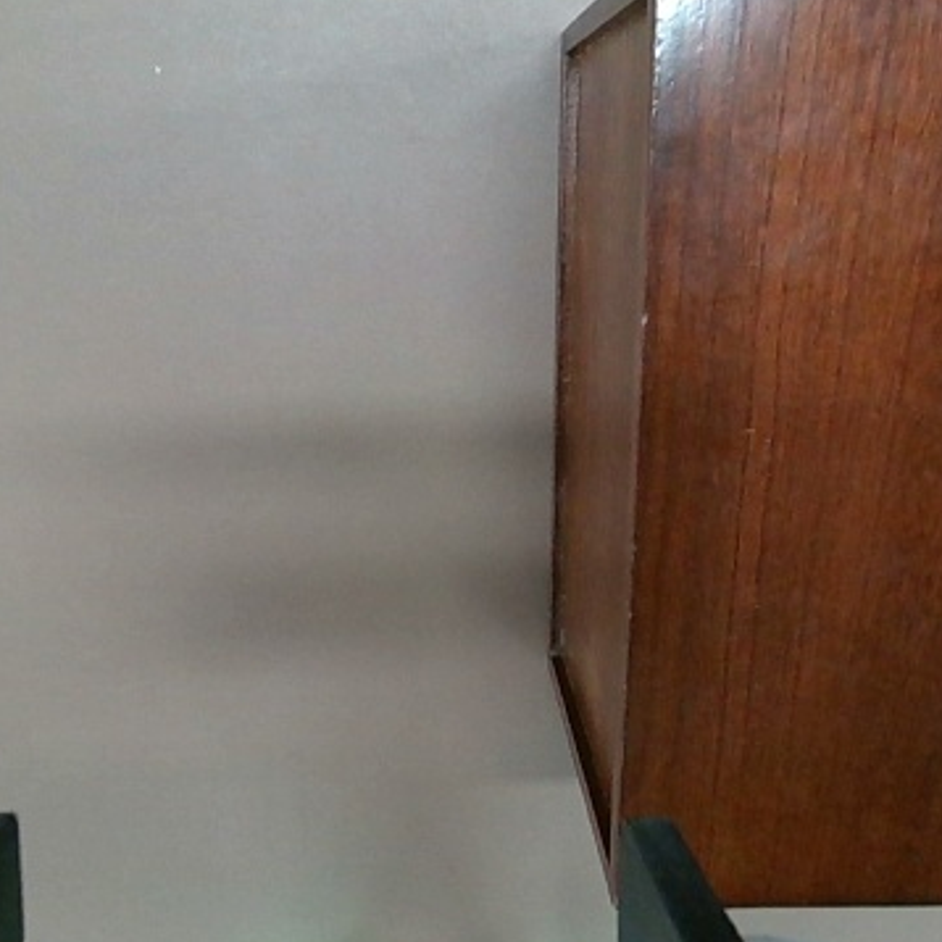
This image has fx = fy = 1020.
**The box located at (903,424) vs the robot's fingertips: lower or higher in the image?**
Higher

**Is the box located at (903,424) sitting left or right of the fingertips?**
Right

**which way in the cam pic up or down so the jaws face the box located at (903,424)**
Up

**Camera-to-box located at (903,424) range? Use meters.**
~0.342 m

